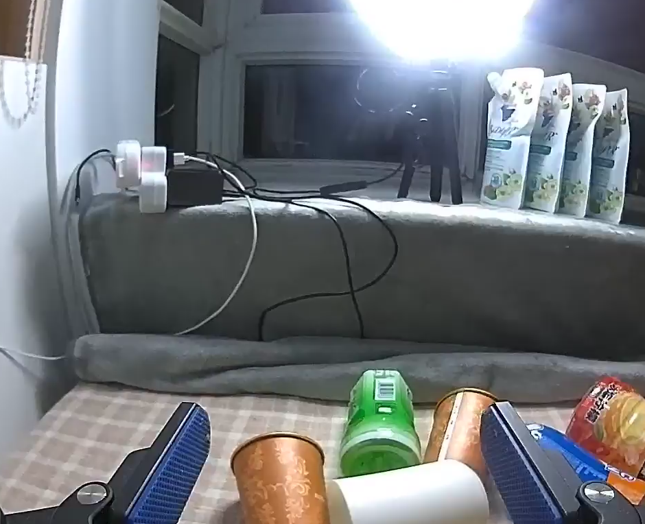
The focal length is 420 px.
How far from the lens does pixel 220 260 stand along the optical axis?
461mm

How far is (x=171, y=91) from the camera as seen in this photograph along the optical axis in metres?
0.967

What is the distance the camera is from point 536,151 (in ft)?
1.921

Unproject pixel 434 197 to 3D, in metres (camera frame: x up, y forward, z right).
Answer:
(0.093, 0.578, 0.157)

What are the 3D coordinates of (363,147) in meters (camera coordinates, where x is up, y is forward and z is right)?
(0.339, 1.211, 0.117)

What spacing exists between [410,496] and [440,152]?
0.402 meters

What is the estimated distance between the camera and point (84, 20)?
45.0cm

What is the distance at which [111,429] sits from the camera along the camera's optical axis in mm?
368

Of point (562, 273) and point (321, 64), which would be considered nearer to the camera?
point (562, 273)

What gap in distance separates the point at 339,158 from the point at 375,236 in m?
0.832

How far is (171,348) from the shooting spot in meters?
0.442

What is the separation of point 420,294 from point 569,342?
8.20 inches

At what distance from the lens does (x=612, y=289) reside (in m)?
0.433

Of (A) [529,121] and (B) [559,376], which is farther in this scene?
(A) [529,121]

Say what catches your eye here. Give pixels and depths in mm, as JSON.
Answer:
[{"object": "white cup", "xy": [409, 518], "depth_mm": 214}, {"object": "checked desk", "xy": [93, 457], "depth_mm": 325}]

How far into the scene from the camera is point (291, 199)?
0.467 meters

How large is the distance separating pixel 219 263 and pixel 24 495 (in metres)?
0.319

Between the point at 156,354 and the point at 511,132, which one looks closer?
the point at 156,354
